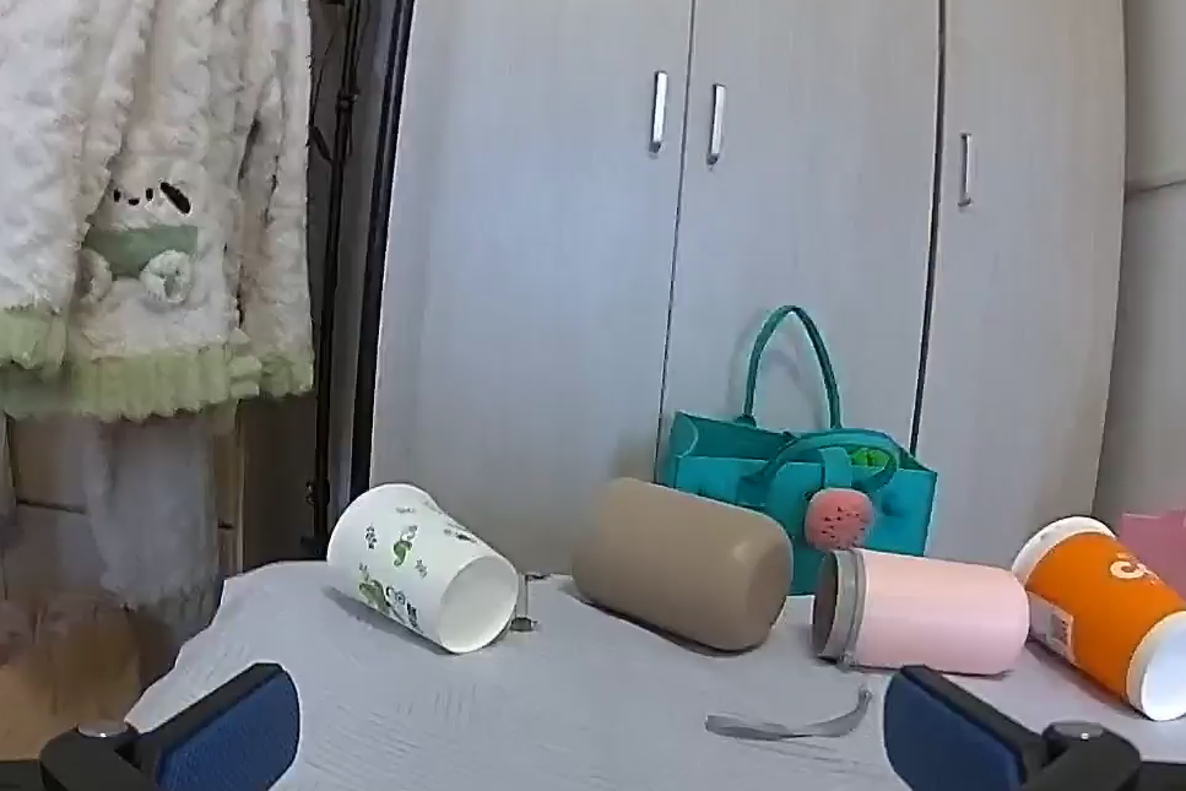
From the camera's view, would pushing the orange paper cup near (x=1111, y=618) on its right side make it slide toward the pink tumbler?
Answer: yes
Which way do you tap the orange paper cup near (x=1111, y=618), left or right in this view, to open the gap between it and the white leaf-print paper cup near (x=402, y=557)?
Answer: right
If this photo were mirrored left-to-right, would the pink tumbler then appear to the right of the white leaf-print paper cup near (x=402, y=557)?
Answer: no
